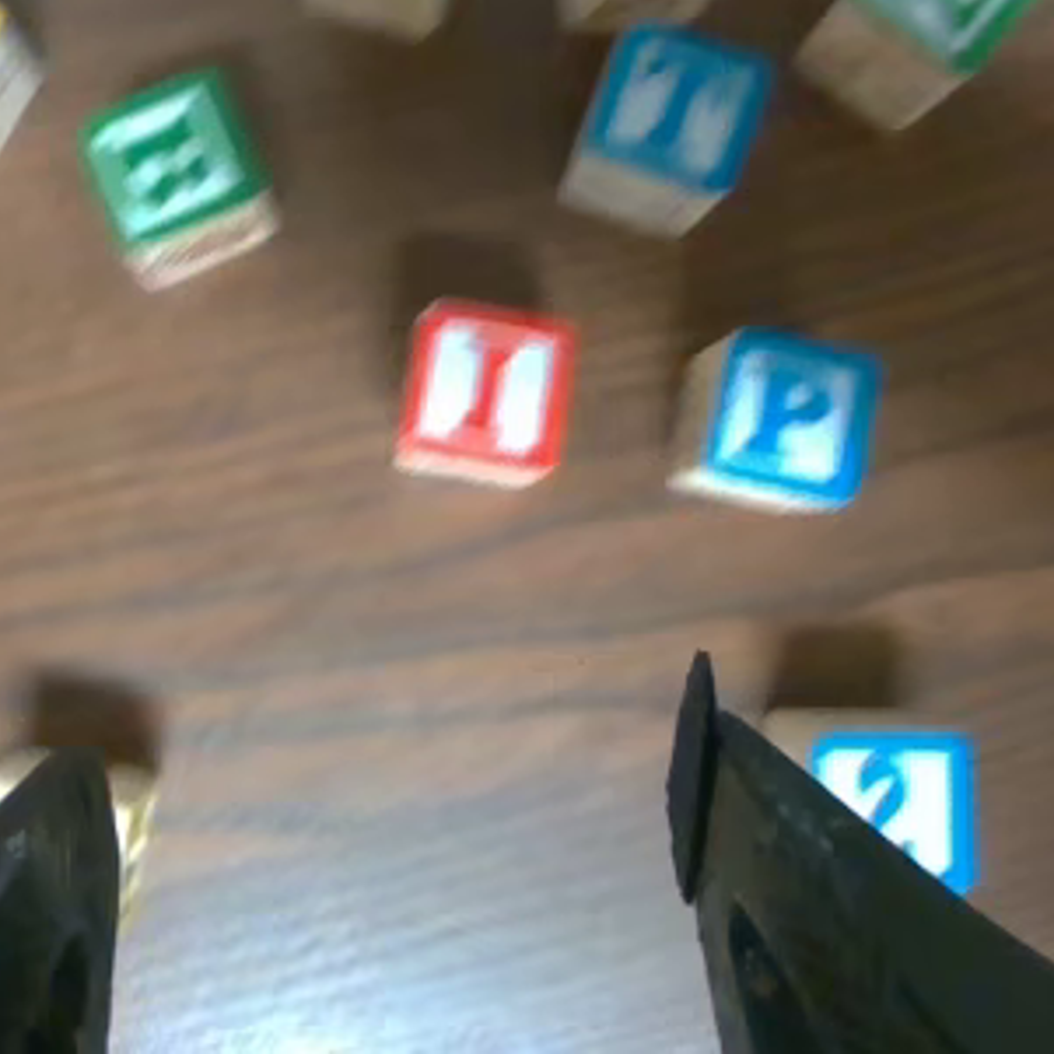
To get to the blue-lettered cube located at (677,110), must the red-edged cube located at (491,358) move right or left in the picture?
right
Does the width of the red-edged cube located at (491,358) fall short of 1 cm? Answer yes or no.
no
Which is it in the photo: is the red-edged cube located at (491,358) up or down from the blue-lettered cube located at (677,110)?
down
